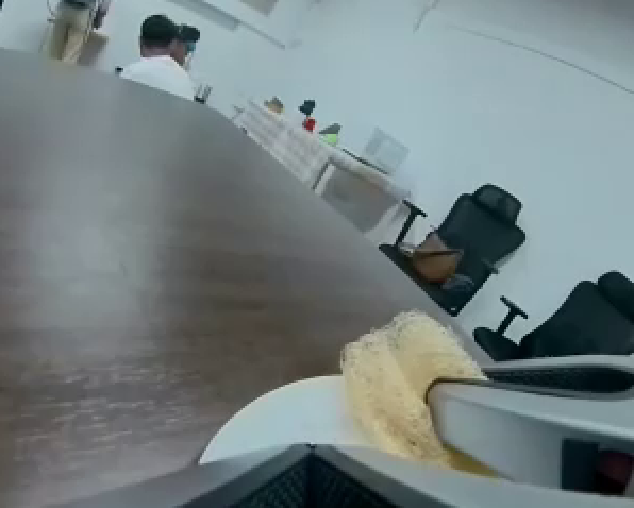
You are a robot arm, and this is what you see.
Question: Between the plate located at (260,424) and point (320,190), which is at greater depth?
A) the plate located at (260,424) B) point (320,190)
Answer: B

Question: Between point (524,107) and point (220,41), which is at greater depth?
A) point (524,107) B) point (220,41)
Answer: B

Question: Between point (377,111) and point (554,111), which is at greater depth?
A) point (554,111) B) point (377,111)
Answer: B

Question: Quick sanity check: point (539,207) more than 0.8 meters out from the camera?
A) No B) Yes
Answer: B

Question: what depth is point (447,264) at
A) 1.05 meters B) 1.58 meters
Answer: B

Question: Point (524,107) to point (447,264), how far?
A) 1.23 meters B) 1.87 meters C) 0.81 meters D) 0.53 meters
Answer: A

